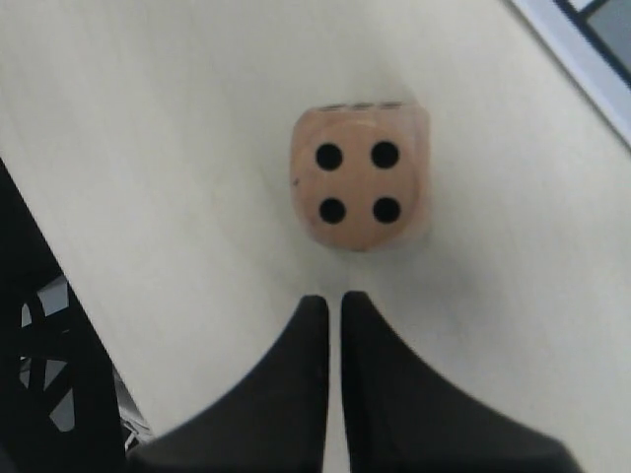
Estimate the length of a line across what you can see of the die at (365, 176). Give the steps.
Physical size ≈ 3.1 cm
Edge pixels: (290, 176), (428, 176)
Size in the image = 428 - 290 = 138 px
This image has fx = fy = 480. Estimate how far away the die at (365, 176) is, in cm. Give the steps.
Depth = focal length · physical size / size in the image = 480 · 3.1 / 138 = 10.8 cm
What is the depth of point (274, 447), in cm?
5.5
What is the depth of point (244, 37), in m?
0.122
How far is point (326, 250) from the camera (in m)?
0.134
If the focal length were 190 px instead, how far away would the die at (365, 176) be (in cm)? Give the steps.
Depth = focal length · physical size / size in the image = 190 · 3.1 / 138 = 4.3 cm
